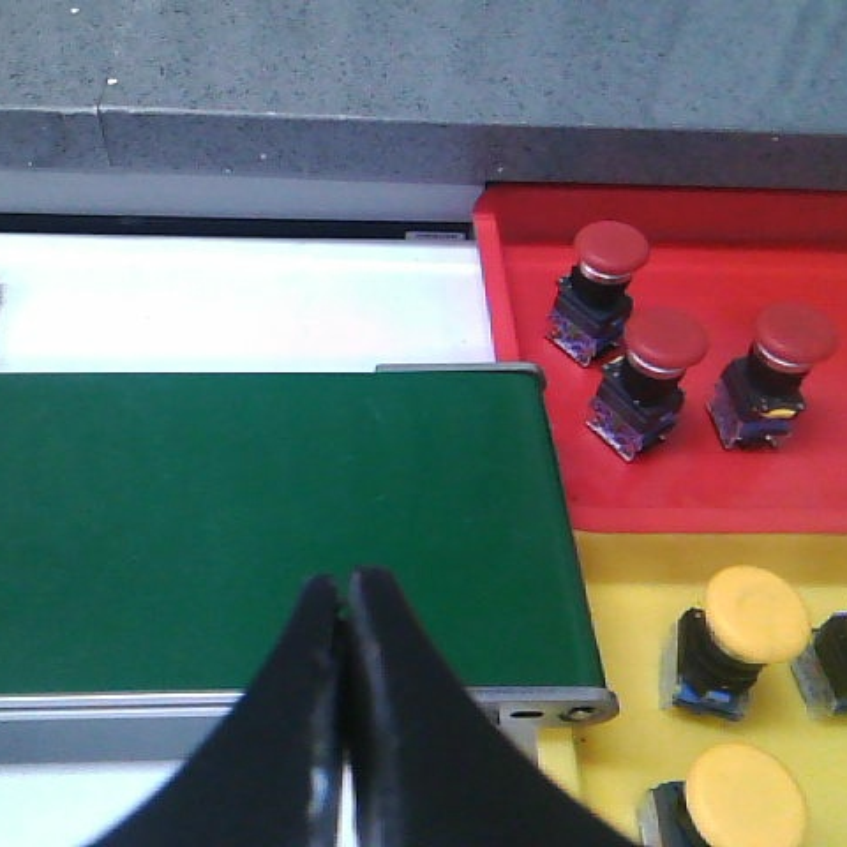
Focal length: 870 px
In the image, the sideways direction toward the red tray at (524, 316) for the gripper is right.
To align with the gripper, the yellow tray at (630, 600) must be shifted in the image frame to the left.
